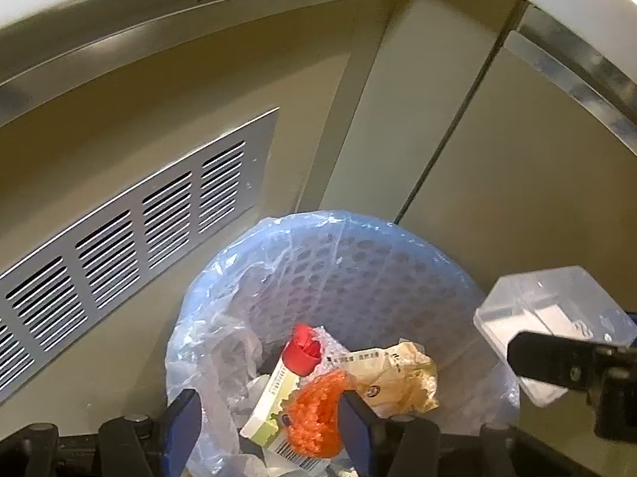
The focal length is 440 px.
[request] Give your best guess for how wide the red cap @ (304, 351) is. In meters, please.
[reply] 0.033
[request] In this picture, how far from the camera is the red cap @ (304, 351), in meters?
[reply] 0.367
